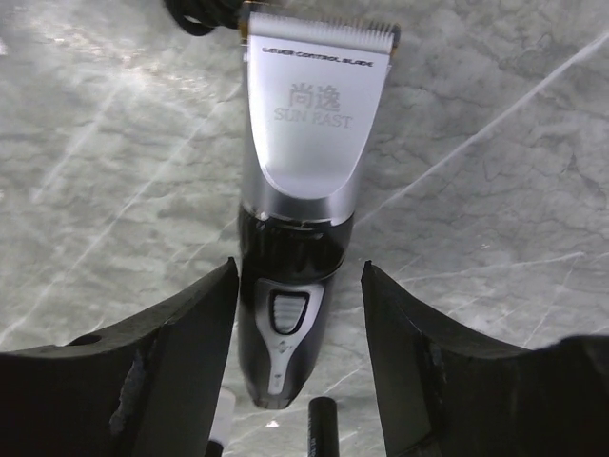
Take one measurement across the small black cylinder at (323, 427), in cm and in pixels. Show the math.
Actual size ≈ 1.7 cm
Opposite edges: (308, 427), (337, 427)
Size in pixels = 337 - 308 = 29 px
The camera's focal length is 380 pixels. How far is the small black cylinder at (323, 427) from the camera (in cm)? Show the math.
Depth = focal length · actual size / size in pixels = 380 · 1.7 / 29 = 22.3 cm
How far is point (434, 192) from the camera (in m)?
0.154
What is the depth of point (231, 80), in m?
0.130
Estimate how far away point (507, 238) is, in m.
0.167
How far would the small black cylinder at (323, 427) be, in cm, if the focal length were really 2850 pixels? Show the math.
Depth = focal length · actual size / size in pixels = 2850 · 1.7 / 29 = 167.1 cm
